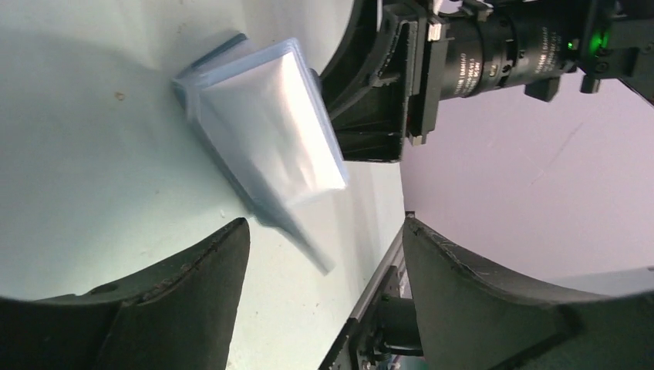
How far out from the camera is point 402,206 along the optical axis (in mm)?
639

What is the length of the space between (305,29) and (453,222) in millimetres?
533

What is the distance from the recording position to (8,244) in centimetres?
11.2

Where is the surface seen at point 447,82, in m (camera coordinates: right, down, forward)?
(0.077, -0.067, 0.214)

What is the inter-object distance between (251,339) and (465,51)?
23.3 centimetres

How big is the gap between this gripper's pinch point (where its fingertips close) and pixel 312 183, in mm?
57

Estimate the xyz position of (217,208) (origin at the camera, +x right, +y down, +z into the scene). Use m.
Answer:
(-0.067, 0.014, 0.199)

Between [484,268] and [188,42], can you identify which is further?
[188,42]

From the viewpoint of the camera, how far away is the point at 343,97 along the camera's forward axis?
0.211 metres

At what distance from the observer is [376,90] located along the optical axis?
208 millimetres

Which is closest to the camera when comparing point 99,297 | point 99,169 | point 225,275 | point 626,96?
point 99,297

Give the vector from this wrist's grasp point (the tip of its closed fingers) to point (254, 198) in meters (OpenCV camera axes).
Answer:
(-0.046, -0.010, 0.064)

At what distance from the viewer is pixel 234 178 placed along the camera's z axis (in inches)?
8.18

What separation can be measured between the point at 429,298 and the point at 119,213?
0.133 meters

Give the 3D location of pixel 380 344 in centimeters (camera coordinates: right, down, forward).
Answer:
(6.7, 20.5, 42.8)

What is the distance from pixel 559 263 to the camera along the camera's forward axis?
0.637 metres

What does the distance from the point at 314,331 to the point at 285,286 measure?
0.225 feet

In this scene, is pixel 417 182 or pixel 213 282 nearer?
pixel 213 282

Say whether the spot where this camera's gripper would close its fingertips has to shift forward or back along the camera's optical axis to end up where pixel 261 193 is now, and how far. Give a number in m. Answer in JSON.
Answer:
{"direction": "forward", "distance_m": 0.058}

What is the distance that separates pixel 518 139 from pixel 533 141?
0.96 inches

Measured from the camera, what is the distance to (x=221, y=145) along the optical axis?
0.611ft

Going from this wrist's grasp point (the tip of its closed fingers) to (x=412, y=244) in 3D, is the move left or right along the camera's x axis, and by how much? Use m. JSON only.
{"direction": "right", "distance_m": 0.035}

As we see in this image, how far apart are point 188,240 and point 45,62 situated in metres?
0.099

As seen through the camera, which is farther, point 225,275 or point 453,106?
point 453,106

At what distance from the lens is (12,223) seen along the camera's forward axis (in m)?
0.113

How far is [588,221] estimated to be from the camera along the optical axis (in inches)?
23.55

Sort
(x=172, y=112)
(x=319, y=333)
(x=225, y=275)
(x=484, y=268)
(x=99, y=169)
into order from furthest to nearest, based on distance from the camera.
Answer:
(x=319, y=333), (x=172, y=112), (x=99, y=169), (x=225, y=275), (x=484, y=268)
